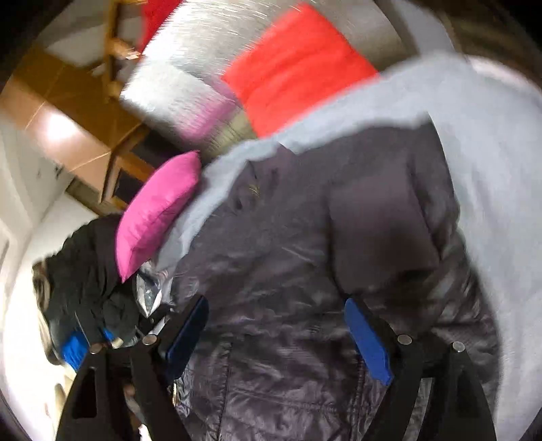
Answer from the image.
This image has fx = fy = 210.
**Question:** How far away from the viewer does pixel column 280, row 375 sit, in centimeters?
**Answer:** Roughly 14.7 centimeters

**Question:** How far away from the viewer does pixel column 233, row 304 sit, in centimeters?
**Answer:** Roughly 21.0 centimeters

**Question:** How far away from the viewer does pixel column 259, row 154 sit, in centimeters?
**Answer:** Roughly 45.2 centimeters

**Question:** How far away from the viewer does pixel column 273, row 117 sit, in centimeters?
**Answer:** Roughly 49.6 centimeters

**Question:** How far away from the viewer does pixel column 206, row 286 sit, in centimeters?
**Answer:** Roughly 26.6 centimeters

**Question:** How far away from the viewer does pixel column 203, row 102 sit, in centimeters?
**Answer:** Roughly 65.9 centimeters

